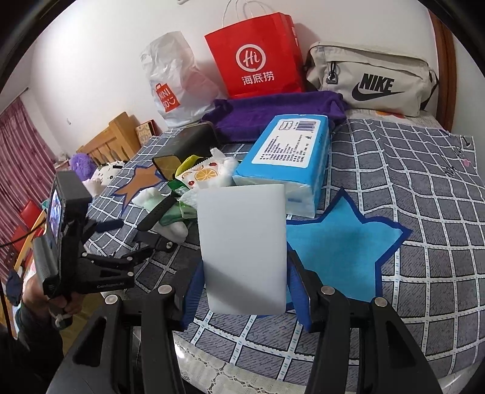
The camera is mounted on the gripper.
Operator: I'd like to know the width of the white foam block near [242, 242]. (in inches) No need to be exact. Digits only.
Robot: 2
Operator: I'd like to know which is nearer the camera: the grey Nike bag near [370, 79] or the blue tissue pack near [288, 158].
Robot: blue tissue pack
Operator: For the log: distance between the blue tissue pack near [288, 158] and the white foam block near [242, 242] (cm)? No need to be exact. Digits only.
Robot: 13
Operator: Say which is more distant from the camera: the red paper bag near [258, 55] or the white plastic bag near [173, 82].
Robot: white plastic bag
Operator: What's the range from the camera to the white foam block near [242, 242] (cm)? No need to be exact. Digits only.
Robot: 10
